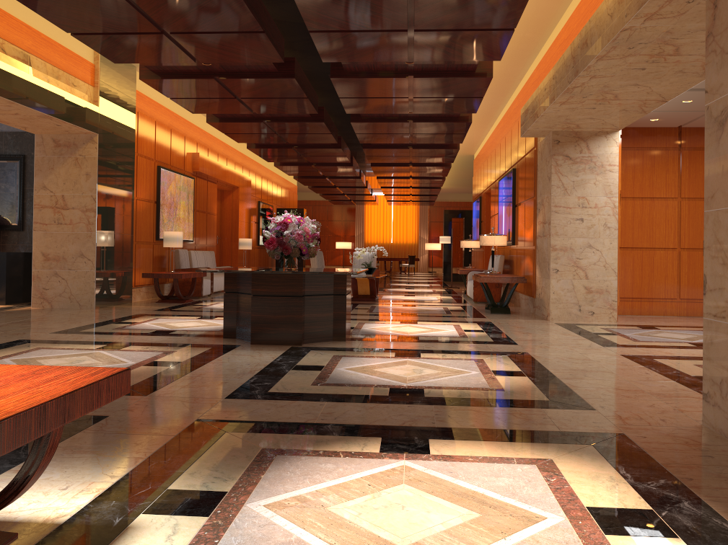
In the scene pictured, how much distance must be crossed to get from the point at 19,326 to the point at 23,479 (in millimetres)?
6484

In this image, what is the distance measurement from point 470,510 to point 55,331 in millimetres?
6171

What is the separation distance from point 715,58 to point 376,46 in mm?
4344

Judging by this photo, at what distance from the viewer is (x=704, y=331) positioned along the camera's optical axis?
3.58 m

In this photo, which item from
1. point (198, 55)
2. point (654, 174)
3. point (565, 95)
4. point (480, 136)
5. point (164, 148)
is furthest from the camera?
point (480, 136)

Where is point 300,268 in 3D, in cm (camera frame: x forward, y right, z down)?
(739, -73, -5)

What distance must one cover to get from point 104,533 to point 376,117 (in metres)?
9.96

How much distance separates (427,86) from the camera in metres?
8.82

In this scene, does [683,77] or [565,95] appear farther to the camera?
[565,95]

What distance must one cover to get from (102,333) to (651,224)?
8.18 m

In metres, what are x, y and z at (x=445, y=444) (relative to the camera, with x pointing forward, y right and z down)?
(3.16, 0.40, 0.84)

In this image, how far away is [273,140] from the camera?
13.4 meters

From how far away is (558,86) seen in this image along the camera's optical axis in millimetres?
7177

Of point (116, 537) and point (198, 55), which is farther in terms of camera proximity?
point (198, 55)

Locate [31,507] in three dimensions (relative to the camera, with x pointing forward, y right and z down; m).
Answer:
(2.33, -1.19, 0.84)

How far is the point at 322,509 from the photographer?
7.72 ft

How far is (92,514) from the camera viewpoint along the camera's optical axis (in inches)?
89.7

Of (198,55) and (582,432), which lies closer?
(582,432)

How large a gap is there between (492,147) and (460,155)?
16.4 feet

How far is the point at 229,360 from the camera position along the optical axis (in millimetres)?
5507

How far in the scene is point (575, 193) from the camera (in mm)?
9123

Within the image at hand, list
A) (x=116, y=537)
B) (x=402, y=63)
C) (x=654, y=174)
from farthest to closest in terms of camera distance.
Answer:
(x=654, y=174)
(x=402, y=63)
(x=116, y=537)

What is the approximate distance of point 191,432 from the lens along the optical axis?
3313 mm
